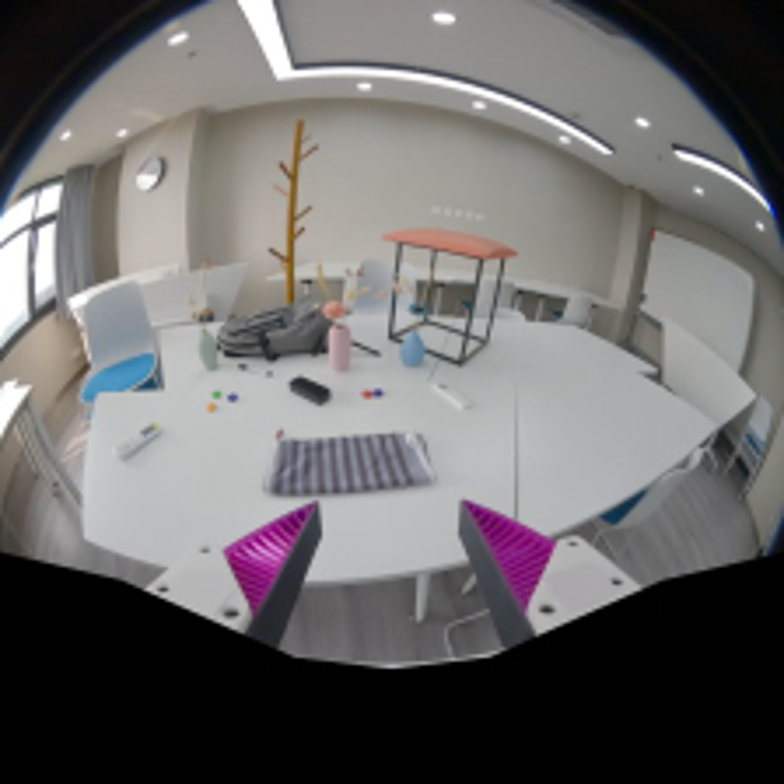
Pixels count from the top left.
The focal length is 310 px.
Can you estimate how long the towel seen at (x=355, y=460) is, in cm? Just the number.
35.3

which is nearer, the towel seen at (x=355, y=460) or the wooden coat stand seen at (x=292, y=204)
towel

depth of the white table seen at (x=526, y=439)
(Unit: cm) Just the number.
79.6

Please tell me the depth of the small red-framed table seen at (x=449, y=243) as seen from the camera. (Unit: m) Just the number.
0.905

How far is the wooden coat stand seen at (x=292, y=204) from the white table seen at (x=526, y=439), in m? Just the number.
1.492

